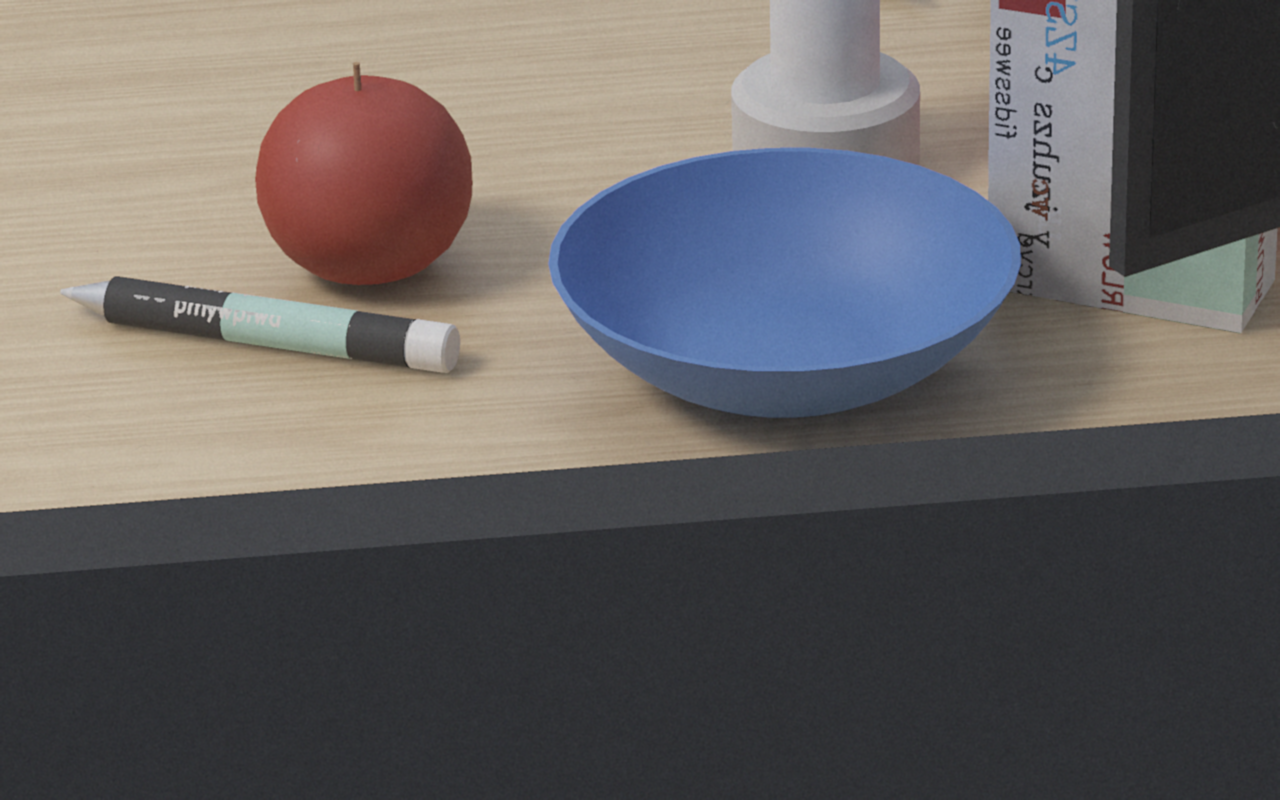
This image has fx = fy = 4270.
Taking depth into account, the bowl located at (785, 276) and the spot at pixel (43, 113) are 32 centimetres apart.
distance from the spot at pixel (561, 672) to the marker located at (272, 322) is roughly 77 centimetres
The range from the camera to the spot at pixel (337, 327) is 146 centimetres.
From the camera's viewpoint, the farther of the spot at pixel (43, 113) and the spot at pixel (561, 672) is the spot at pixel (43, 113).
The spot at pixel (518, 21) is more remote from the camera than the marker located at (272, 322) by 23 centimetres.
